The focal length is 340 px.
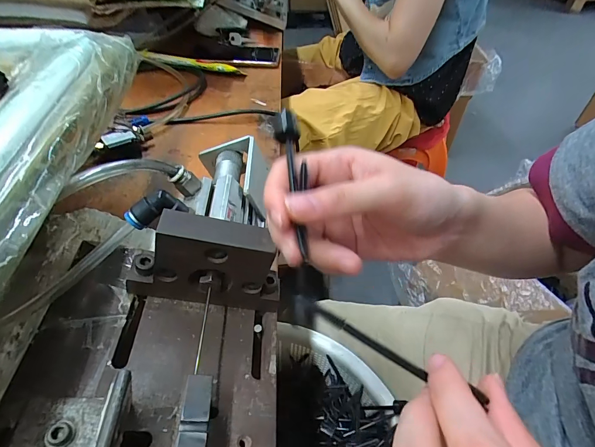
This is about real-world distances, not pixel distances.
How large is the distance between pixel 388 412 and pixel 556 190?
288 millimetres

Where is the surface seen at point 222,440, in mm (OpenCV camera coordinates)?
(-43, 125, 198)

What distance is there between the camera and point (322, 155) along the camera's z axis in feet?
0.667

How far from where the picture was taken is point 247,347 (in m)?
0.236

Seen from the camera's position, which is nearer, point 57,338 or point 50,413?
point 50,413

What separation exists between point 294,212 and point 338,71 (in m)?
1.021

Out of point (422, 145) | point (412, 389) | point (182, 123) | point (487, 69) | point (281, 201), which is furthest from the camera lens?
point (487, 69)

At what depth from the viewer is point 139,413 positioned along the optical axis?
192mm

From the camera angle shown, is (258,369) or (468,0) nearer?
(258,369)

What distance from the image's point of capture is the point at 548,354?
13.02 inches

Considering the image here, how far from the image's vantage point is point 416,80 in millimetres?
778

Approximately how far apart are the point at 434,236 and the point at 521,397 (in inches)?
8.76

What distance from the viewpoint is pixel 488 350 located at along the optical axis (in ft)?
1.247

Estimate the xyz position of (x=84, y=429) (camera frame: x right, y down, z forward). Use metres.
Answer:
(-0.110, 0.105, 0.176)

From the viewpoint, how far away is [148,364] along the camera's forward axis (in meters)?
0.210

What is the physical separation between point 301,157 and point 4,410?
204 mm

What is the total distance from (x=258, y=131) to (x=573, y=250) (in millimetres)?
372

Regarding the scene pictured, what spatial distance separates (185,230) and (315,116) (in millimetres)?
548

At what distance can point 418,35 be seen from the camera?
2.365 feet

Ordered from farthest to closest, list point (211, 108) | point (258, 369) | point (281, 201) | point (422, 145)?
point (422, 145), point (211, 108), point (258, 369), point (281, 201)

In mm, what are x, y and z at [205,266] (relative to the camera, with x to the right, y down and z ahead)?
(-58, 27, 215)

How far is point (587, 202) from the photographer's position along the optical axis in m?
0.252

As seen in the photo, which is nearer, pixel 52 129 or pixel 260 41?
pixel 52 129
